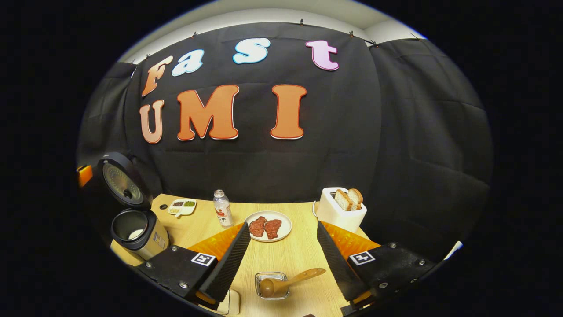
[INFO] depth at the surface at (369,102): 63.0 cm
